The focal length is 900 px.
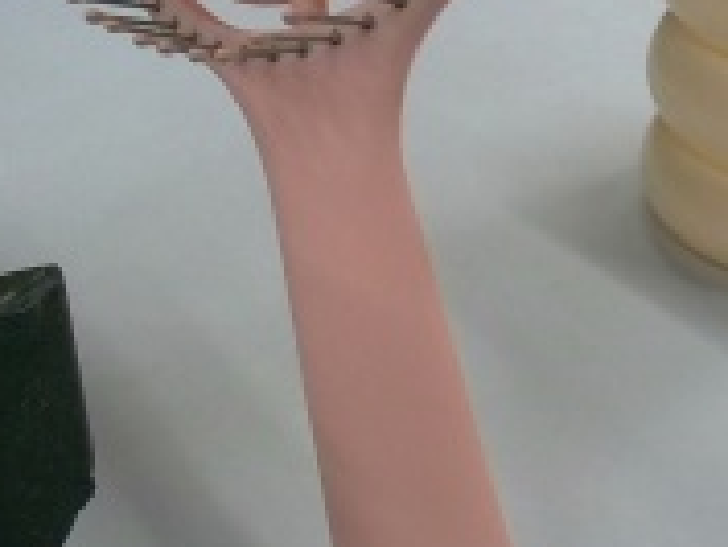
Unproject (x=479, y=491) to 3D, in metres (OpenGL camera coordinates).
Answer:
(0.019, -0.035, -0.142)

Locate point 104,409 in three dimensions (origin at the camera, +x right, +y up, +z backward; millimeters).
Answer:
(-69, -37, -249)

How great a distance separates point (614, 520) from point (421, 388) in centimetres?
8.3

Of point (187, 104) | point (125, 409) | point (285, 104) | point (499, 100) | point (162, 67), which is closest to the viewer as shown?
point (285, 104)

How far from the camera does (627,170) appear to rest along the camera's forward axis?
12.37 inches

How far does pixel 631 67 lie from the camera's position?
1.243 ft

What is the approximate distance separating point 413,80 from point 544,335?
179mm

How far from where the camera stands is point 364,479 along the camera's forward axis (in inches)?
5.51

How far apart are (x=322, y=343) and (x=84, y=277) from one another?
7.08 inches

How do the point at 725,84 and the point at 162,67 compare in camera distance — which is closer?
the point at 725,84

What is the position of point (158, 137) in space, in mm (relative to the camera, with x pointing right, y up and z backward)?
(-82, 54, -375)

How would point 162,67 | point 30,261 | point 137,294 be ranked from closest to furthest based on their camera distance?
1. point 137,294
2. point 30,261
3. point 162,67

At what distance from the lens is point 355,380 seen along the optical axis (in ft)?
0.46

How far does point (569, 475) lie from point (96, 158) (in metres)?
0.24

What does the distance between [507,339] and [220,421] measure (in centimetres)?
8.1

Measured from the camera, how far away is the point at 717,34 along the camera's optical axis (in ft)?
0.72

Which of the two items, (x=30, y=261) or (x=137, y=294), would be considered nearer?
(x=137, y=294)

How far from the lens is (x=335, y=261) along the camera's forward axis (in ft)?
0.46

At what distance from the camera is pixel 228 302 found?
0.28 m

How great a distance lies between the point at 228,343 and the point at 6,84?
0.24 m

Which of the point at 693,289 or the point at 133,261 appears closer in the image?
the point at 693,289

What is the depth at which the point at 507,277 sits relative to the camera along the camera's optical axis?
27.2 centimetres

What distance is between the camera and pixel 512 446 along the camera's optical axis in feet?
0.71
